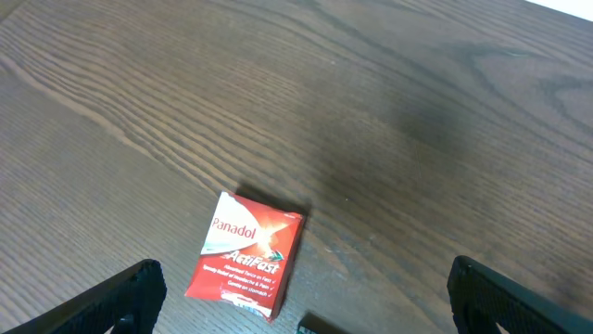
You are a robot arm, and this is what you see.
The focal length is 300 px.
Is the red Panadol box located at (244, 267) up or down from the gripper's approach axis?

down

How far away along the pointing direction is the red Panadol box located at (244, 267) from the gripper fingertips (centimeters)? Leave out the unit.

10.0

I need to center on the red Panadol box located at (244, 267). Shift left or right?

left

